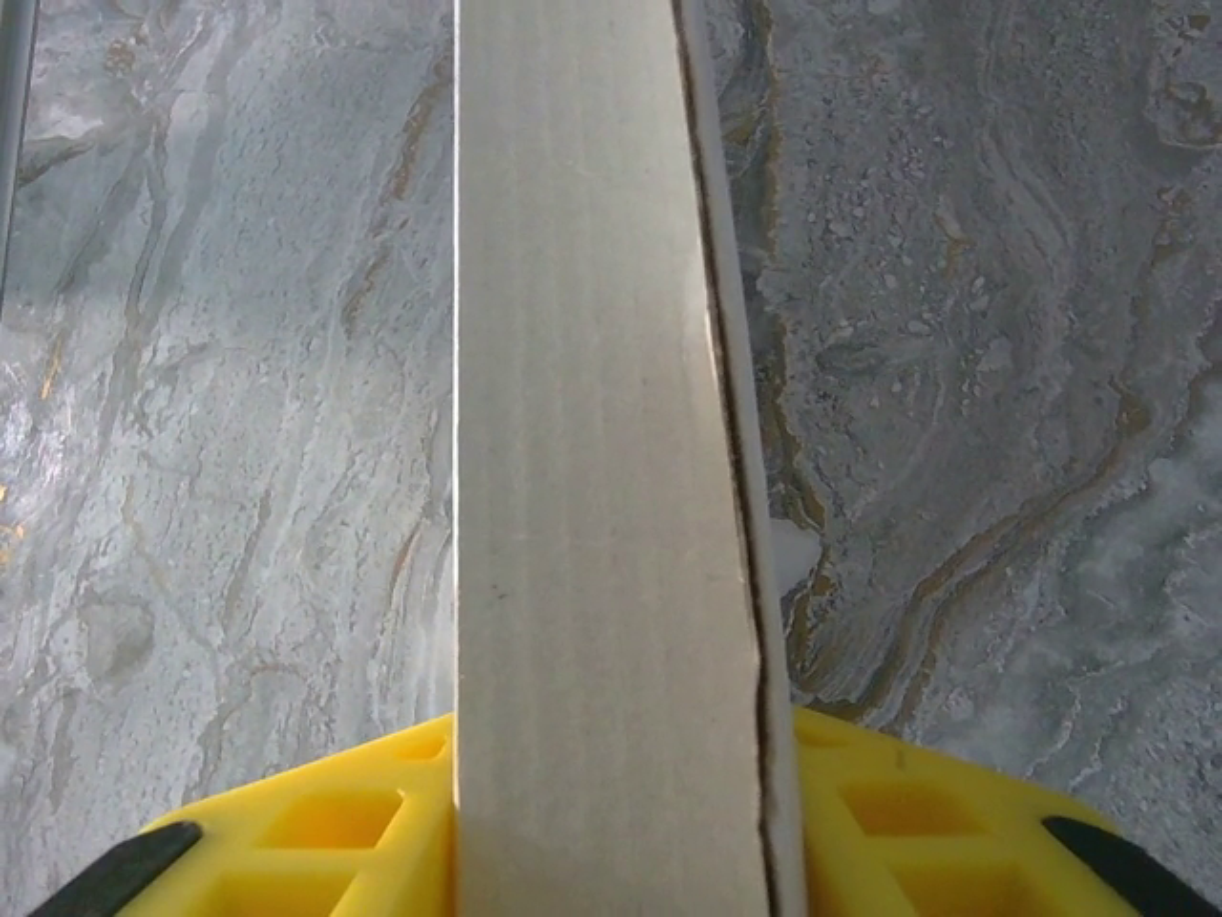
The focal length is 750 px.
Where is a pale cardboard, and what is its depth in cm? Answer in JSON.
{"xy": [625, 778], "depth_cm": 6.4}
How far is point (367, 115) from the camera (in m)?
0.285
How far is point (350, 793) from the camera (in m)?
0.071
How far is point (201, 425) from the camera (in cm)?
26.4
